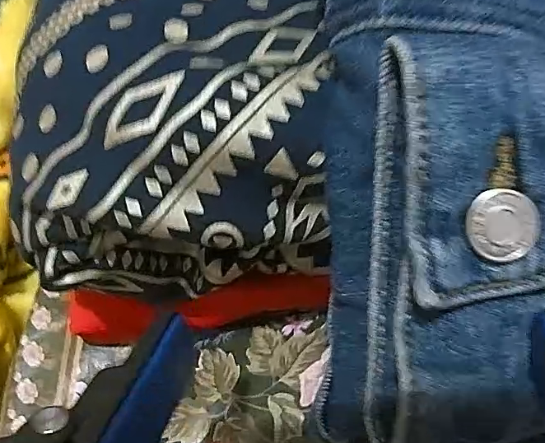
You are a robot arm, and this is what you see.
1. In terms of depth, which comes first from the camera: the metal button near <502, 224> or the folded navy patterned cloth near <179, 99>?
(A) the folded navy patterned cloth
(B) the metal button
(B) the metal button
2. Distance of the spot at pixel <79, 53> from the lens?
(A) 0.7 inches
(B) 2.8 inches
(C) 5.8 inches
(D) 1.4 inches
(C) 5.8 inches
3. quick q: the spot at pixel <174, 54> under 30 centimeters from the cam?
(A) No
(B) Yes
(B) Yes
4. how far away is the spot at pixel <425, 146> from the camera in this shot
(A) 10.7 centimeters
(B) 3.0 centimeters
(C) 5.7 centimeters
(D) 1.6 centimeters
(A) 10.7 centimeters
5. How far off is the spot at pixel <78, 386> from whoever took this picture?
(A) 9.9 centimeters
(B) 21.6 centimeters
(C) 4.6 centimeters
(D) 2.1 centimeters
(B) 21.6 centimeters
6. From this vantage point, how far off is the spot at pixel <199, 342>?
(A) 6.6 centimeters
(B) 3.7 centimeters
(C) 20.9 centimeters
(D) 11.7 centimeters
(C) 20.9 centimeters
